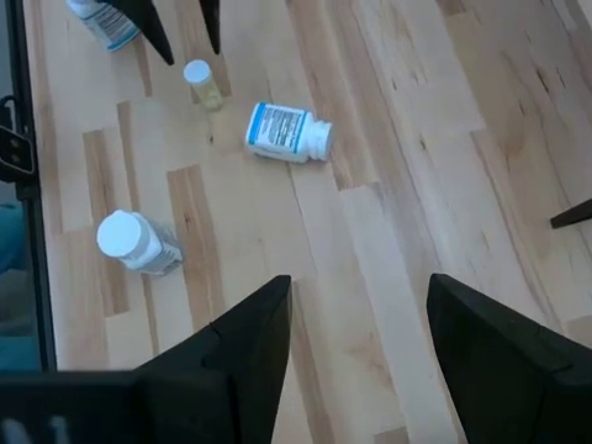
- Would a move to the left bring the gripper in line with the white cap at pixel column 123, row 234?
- yes
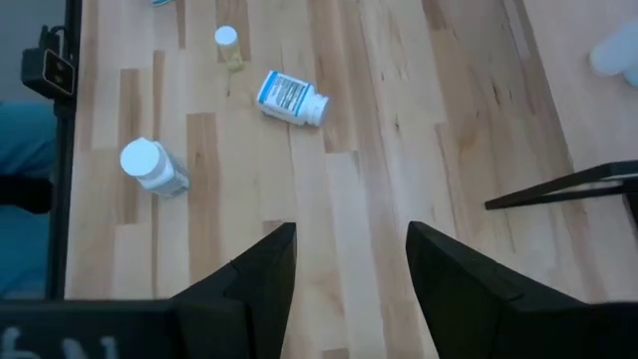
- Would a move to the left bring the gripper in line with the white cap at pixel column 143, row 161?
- yes
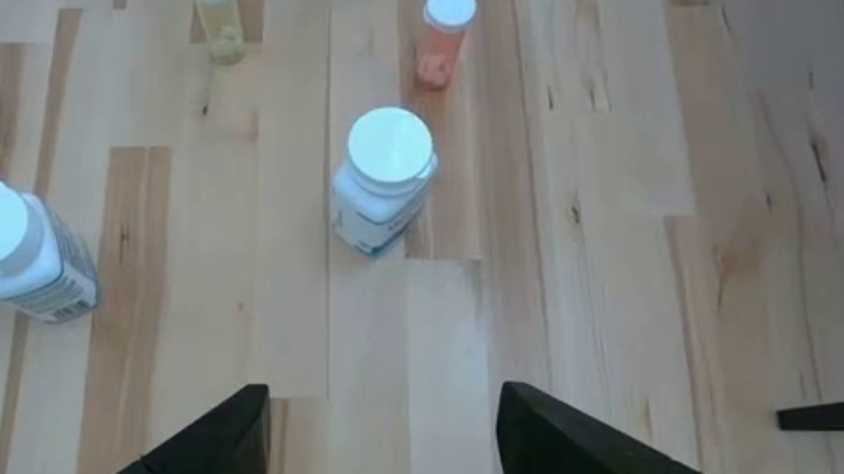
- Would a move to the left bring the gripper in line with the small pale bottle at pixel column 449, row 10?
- no
